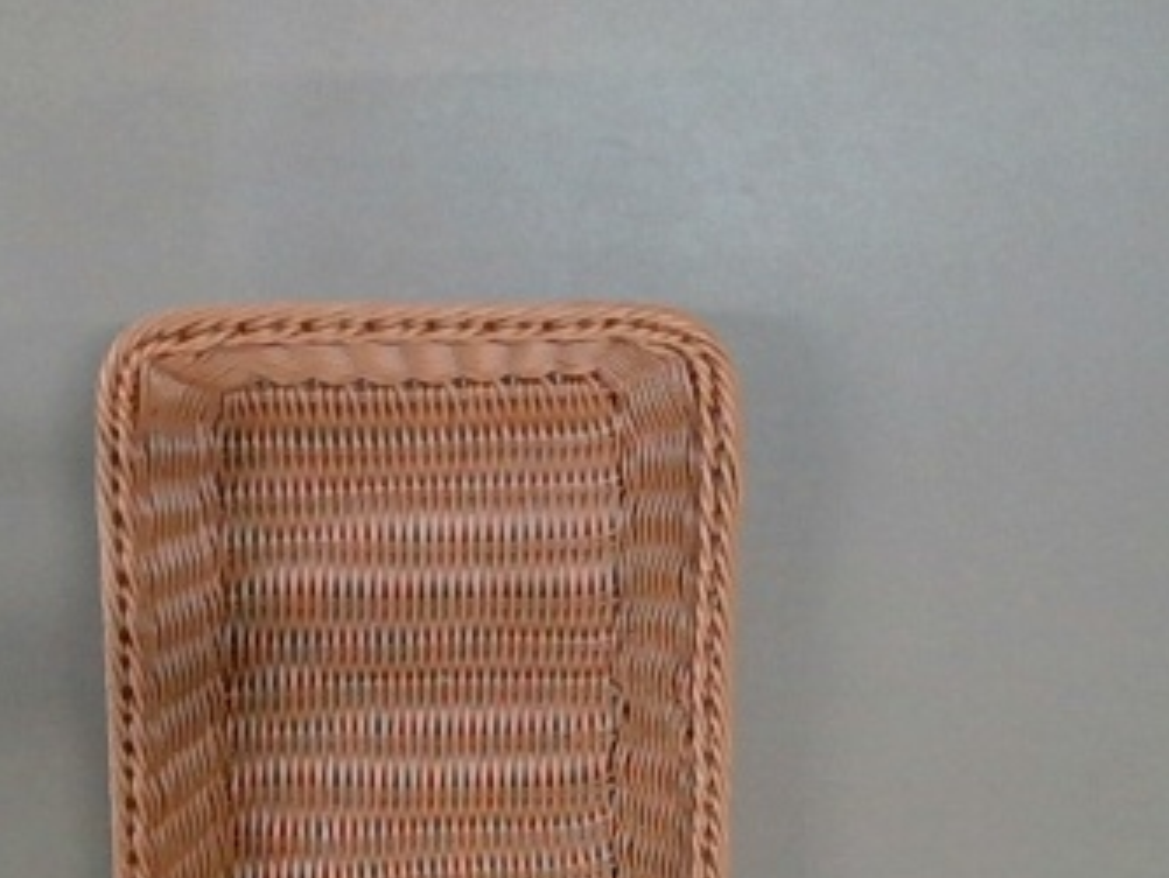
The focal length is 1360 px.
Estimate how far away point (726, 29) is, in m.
0.560
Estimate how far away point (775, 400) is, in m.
0.580
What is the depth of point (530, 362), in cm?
55.7
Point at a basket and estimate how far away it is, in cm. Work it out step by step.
Position in the image: (414, 543)
Endpoints: (112, 726), (725, 719)
Apparent size = sqrt((725 - 112)^2 + (726 - 719)^2) = 613 px
Actual size: about 24.1 cm
Depth = focal length * actual size / apparent size = 1360 * 24.1 / 613 = 53.5 cm
